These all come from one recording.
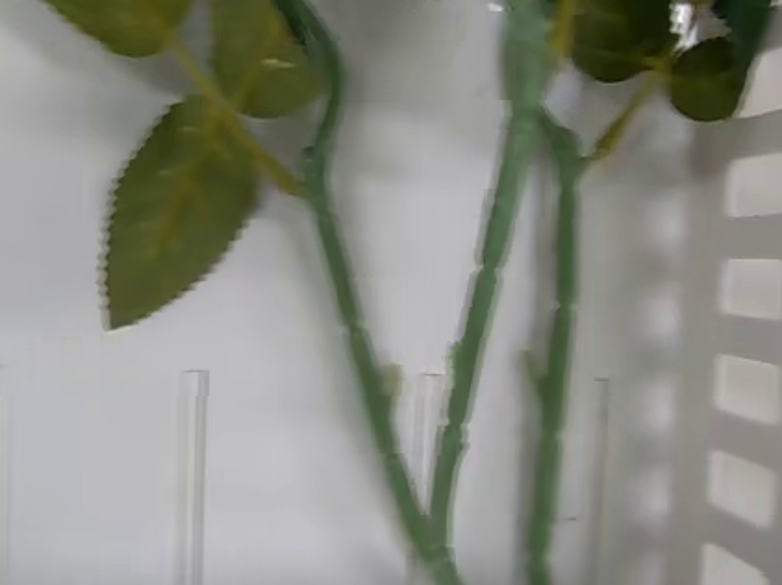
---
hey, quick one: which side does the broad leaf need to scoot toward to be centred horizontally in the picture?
right
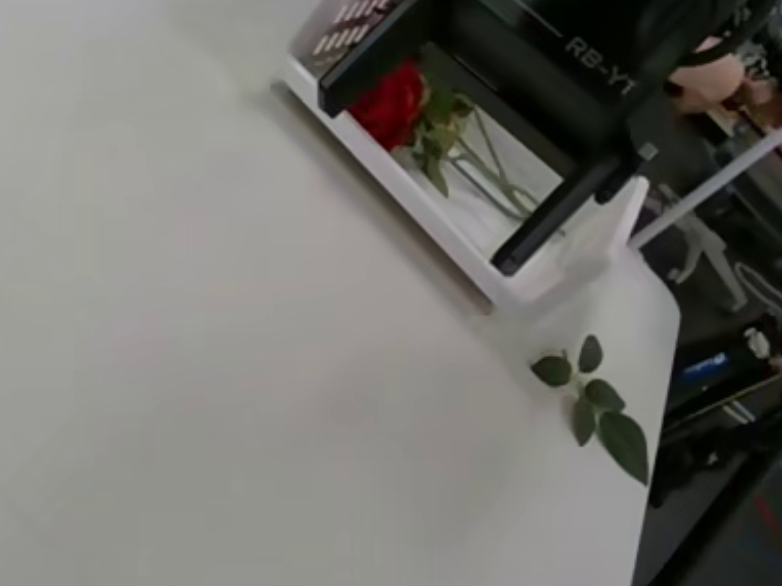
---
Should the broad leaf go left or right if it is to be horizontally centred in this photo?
left
